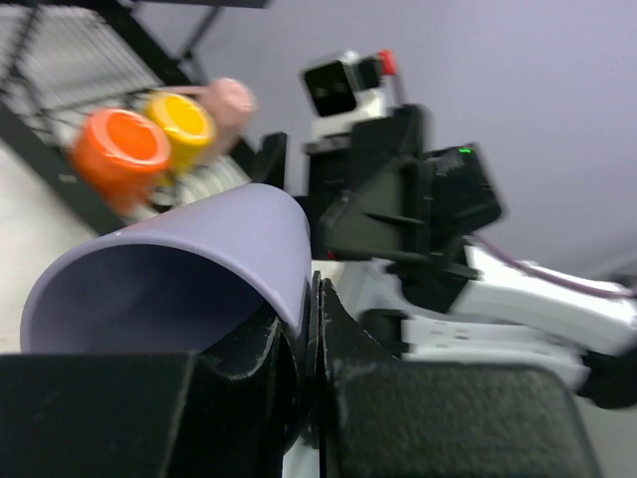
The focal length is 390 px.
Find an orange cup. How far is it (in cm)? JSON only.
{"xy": [120, 153], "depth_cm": 36.3}
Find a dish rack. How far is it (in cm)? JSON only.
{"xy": [74, 59], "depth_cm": 52.0}
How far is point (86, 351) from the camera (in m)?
0.134
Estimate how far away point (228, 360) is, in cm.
8.6
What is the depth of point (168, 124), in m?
0.432
